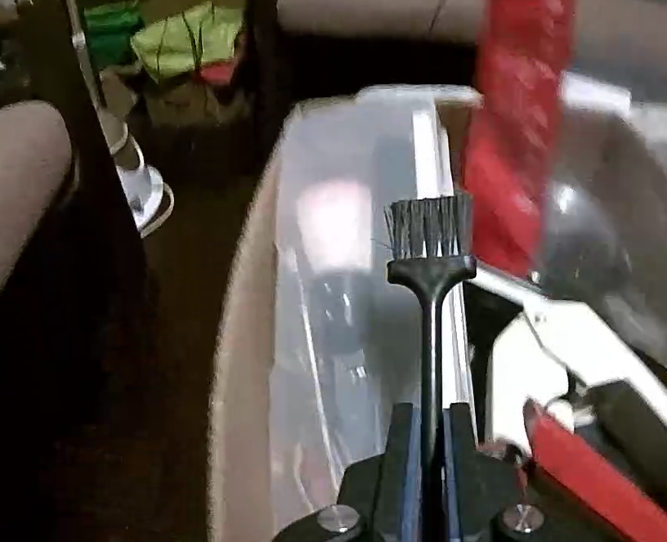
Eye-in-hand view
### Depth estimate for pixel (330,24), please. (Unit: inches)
39.7

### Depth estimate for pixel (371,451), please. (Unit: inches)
6.4

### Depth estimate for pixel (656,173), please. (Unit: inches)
8.4

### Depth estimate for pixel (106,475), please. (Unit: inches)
27.6

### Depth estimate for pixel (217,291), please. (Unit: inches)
37.4

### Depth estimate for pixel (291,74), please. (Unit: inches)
46.7

